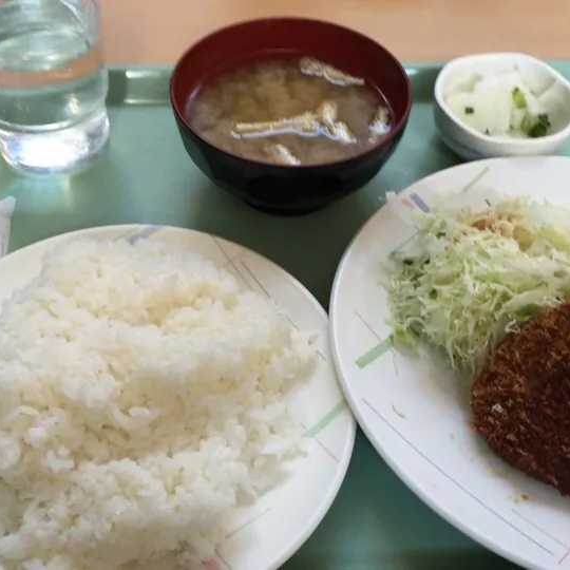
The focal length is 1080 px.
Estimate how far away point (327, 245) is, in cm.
53.1
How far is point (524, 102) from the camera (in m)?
0.57
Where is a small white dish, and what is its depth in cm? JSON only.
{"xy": [533, 79], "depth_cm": 58.2}
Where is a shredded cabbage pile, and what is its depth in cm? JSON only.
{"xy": [488, 272], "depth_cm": 49.3}
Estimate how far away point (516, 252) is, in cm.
50.3
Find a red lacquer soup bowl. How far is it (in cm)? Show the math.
Pixel: (281, 45)
Edge pixels: (171, 100), (407, 115)
Span in the image = √((407 - 171)² + (115 - 100)²) = 236 px
Physical span ≈ 11.6 cm
Distance from the camera = focal length · physical span / span in the image = 1080 · 11.6 / 236 = 53.1 cm
